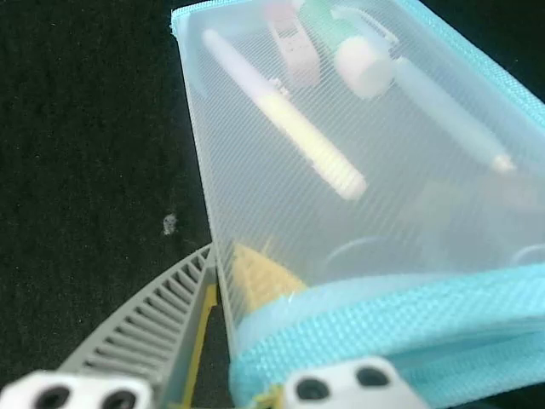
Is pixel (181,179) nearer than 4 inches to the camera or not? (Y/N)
N
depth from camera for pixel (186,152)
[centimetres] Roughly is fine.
~22 centimetres
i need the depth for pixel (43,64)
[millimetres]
~226 millimetres
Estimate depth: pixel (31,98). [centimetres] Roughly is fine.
~23 centimetres
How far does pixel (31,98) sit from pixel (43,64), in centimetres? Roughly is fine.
~2 centimetres
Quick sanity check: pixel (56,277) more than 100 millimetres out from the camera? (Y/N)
Y
